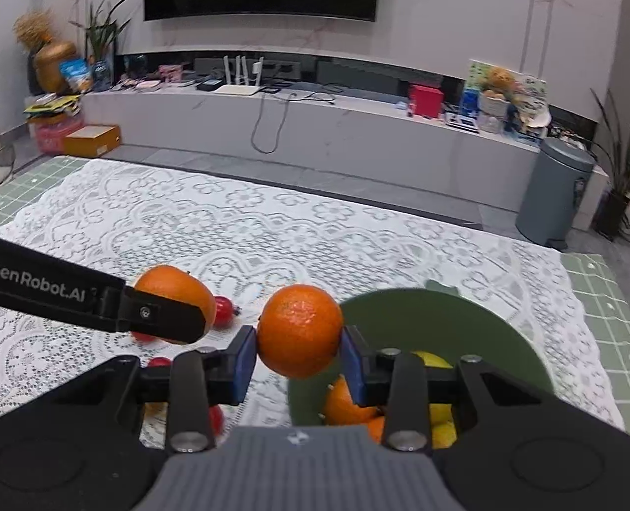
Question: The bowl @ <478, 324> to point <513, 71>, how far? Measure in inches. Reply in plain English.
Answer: Roughly 63.9 inches in a straight line.

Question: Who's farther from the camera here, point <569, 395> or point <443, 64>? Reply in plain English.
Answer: I think point <443, 64>.

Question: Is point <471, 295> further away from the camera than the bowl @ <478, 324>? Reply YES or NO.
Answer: YES

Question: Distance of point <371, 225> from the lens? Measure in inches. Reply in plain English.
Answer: Looks like 20.8 inches.

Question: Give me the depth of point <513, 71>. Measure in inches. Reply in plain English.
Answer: I'd say 54.4 inches.

